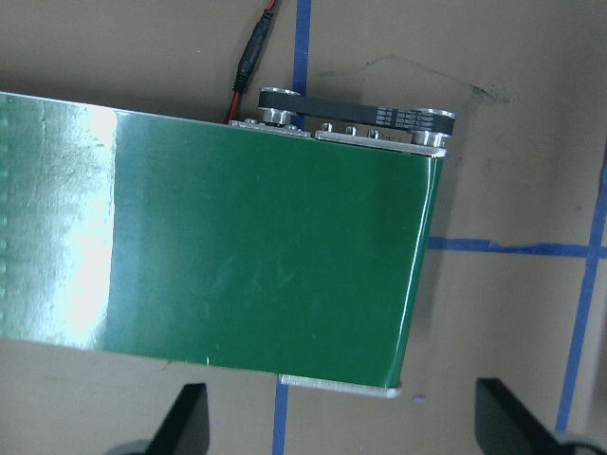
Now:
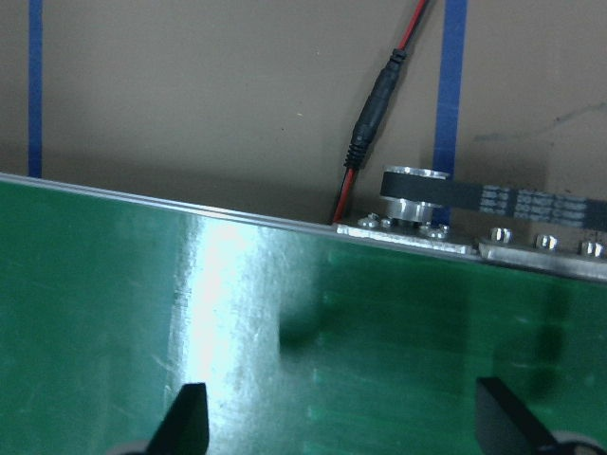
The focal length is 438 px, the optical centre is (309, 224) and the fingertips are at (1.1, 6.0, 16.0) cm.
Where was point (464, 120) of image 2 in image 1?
[311, 62]
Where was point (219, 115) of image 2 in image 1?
[134, 48]
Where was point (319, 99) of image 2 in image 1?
[212, 40]
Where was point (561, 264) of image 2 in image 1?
[357, 140]
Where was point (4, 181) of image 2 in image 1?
out of view
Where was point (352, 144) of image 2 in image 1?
[238, 74]
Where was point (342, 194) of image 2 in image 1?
[232, 109]
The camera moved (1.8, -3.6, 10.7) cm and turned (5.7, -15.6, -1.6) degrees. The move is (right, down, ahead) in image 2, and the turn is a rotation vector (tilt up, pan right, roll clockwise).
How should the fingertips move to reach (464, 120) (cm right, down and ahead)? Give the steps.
Same point in image 1: (311, 62)
Lens distortion: small
Without the rotation = (311, 62) rotated by (-5.7, 15.6, 1.6) degrees = (436, 107)
Shift in x = 436 - 464 = -28 px
Pixels from centre = 436 - 309 = 127 px
Depth = (focal length × move right - pixels from centre × move ahead) / shift = (438 × 1.8 - 127 × 10.7) / (-28) = (788.4 - 1358.9) / (-28) = -570.5 / (-28) = 20.4 cm
Right of the camera = (x - centre x) × depth / focal length = (464 - 309) × 20.4 / 438 = 7.2 cm
Down from the camera = (y - centre y) × depth / focal length = (120 - 224) × 20.4 / 438 = -4.8 cm
From the fingertips = (right, down, depth) - fingertips = (7.2, -4.8, 20.4) - (1.1, 6.0, 16.0) = (6.1, -10.8, 4.4) cm
Between the fingers? no
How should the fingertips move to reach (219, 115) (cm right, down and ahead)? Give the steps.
Same point in image 1: (134, 48)
Lens distortion: small
Without the rotation = (134, 48) rotated by (-5.7, 15.6, 1.6) degrees = (269, 104)
Shift in x = 269 - 219 = 50 px
Pixels from centre = 269 - 309 = -40 px
Depth = (focal length × move right - pixels from centre × move ahead) / shift = (438 × 1.8 - (-40) × 10.7) / 50 = (788.4 - (-428)) / 50 = 1216.4 / 50 = 24.3 cm
Right of the camera = (x - centre x) × depth / focal length = (219 - 309) × 24.3 / 438 = -5.0 cm
Down from the camera = (y - centre y) × depth / focal length = (115 - 224) × 24.3 / 438 = -6.0 cm
From the fingertips = (right, down, depth) - fingertips = (-5.0, -6.0, 24.3) - (1.1, 6.0, 16.0) = (-6.1, -12.0, 8.3) cm
Between the fingers? no
